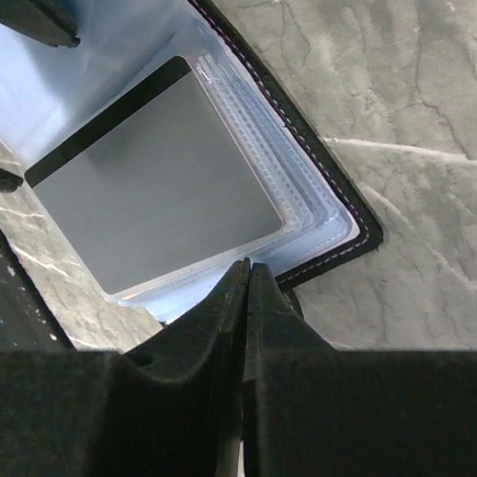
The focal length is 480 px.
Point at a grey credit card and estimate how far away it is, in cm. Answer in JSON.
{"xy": [150, 191], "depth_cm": 15.0}
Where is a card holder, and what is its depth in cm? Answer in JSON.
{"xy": [41, 88], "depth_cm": 15.1}
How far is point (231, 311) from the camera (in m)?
0.10
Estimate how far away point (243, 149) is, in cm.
13.3
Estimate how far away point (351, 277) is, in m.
0.15
